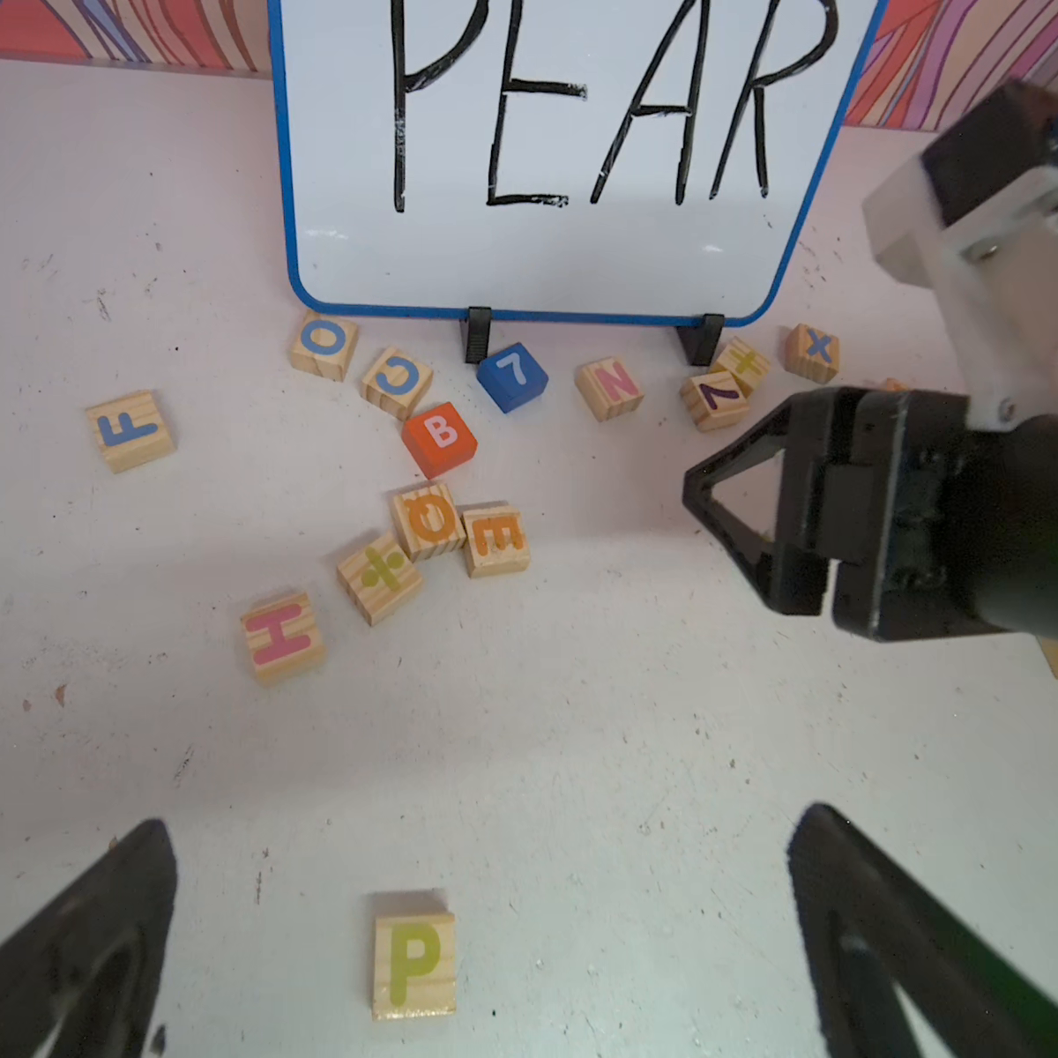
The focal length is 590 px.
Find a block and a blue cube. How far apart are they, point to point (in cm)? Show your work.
Block: pixel (413, 938), depth ≈ 21.7 cm
Blue cube: pixel (512, 376), depth ≈ 33.6 cm
Gap across the image ≈ 22.4 cm
Depth gap = 33.6 - 21.7 = 11.9 cm
Distance = √(gap across the image² + depth gap²) = √(22.4² + 11.9²) = 25.4 cm
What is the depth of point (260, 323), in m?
0.339
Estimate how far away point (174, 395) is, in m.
0.309
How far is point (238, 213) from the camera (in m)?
0.371
